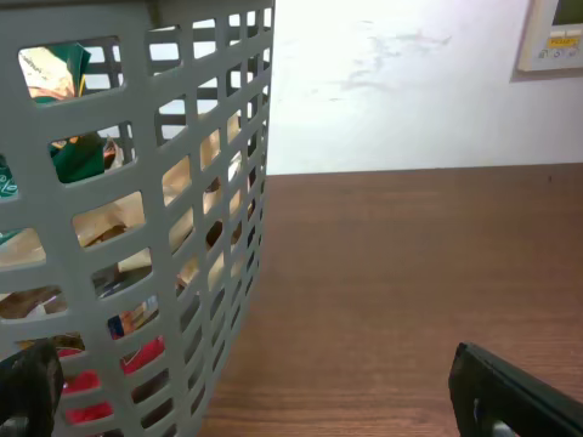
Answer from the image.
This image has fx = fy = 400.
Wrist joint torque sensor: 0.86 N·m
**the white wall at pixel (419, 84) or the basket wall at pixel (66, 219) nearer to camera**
The basket wall

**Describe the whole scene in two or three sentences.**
A grey plastic basket with rows of rectangular holes stands on the left, holding a mix of items in green, tan, red and other colours. To its right is a bare brown wood-look surface with a white wall behind it, and part of a pale device with a small screen shows at the top right. Two dark gripper fingers reach in from the bottom corners.

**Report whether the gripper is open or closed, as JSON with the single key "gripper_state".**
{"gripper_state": "open"}

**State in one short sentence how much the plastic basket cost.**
I can't tell the basket's price from this photo.

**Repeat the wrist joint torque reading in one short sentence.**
The wrist joint torque reads 0.86 N·m.

